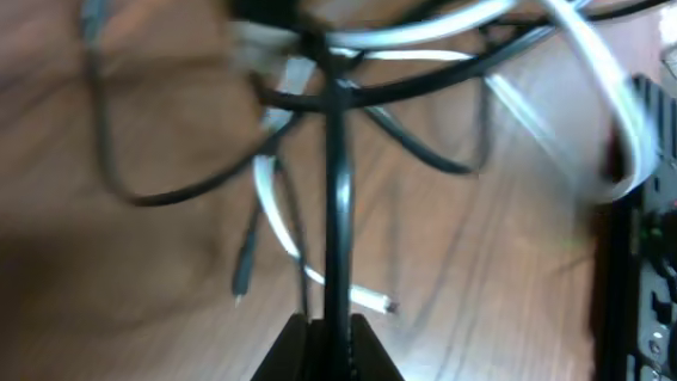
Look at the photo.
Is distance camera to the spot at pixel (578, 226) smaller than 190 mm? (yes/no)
no
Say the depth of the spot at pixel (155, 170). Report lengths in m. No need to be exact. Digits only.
0.21
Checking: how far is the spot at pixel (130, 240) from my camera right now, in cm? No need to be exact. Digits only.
19
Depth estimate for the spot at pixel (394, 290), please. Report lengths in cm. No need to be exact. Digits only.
24
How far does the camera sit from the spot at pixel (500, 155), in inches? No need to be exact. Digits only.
13
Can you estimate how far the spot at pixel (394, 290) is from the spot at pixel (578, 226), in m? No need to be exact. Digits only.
0.19
